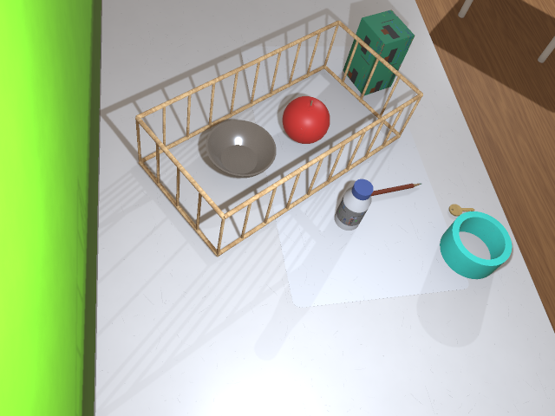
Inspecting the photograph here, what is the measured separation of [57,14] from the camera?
657mm

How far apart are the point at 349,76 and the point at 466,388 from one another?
602mm

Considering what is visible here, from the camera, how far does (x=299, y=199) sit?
898 millimetres

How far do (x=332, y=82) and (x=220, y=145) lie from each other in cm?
27.9

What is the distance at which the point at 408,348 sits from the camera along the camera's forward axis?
0.801 meters

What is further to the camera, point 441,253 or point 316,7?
point 316,7

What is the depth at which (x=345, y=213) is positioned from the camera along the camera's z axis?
859mm

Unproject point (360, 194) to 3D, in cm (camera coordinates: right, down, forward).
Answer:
(12.2, -2.0, 81.7)

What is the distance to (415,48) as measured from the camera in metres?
1.162

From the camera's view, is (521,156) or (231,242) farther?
(521,156)

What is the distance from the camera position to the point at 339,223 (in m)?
0.886

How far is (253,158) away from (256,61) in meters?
0.157

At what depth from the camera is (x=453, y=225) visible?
872 millimetres

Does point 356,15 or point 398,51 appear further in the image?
point 356,15

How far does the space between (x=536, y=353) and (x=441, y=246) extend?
0.208 metres

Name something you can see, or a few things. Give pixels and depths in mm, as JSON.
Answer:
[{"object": "bottle", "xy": [354, 205], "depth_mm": 836}, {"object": "pen", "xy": [394, 189], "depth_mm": 943}]

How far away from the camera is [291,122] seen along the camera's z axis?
0.922m

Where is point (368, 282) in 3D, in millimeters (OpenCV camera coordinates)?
(138, 115, 847)
